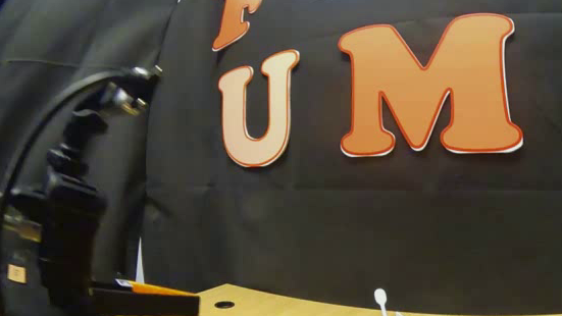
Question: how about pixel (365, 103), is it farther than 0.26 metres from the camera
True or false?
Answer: True.

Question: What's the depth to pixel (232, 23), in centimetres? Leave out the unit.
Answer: 97.6

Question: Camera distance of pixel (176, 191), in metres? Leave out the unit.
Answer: 1.007

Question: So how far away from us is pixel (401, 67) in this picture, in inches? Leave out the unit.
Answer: 23.3

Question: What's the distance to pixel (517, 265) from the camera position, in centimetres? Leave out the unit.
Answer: 44.5

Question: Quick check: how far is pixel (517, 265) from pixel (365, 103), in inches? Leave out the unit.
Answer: 18.7

